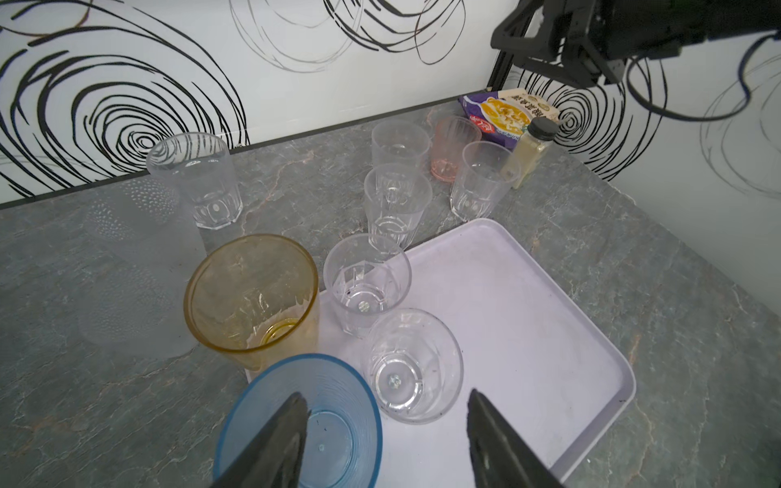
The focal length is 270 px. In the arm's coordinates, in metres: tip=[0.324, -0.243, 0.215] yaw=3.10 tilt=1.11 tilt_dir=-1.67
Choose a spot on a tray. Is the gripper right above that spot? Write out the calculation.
Tray: at (546, 367)
Spot straight below the gripper: (371, 428)
Gap right in the picture ≈ 0.215 m
Gap up in the picture ≈ 0.071 m
Picture right, in the arm's axes = (cos(yaw), sin(yaw)) = (cos(3.10), sin(3.10)) = (-0.999, 0.042)
Picture up, in the arm's axes = (-sin(yaw), cos(yaw)) = (-0.042, -0.999)
Move = gap right * picture right + gap up * picture up = 0.215 * (-0.999, 0.042) + 0.071 * (-0.042, -0.999) = (-0.218, -0.062) m
New position = tip + move = (0.324, -0.243) + (-0.218, -0.062) = (0.106, -0.305) m
Distance to move = sqrt((-0.218)^2 + (-0.062)^2) = 0.227 m
Lined up (within 0.02 m)? 0.227 >= 0.02, so no
